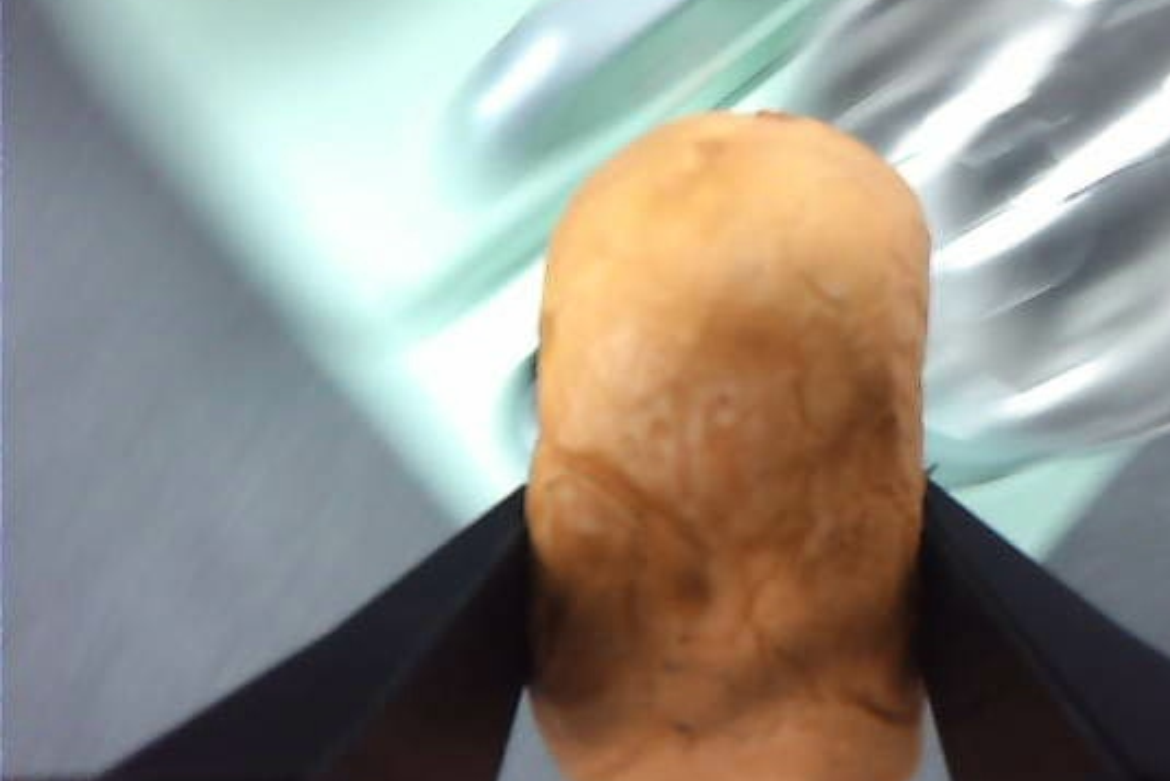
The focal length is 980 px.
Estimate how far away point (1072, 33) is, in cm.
28.3
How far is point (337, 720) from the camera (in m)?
0.07
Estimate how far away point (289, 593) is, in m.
0.33
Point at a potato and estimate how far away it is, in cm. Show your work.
Pixel: (727, 458)
Endpoints: (535, 458), (922, 463)
Size in the image = sqrt((922 - 535)^2 + (463 - 458)^2) = 387 px
Actual size ≈ 4.4 cm
Distance = focal length * actual size / size in the image = 980 * 4.4 / 387 = 11.1 cm
